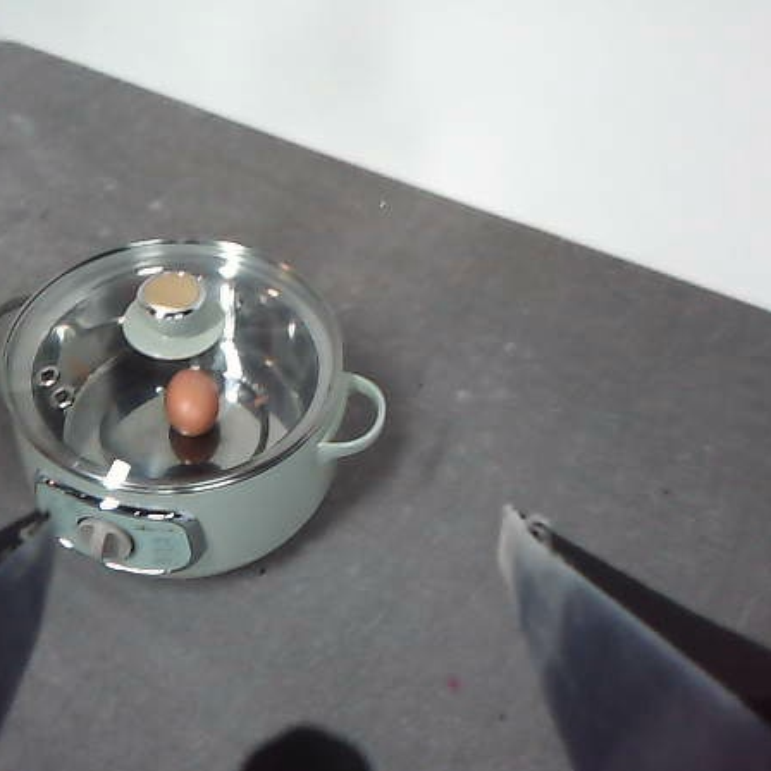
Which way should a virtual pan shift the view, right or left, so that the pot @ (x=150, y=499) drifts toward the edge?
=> Right.
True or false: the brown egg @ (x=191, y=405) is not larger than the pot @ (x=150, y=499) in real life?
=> True.
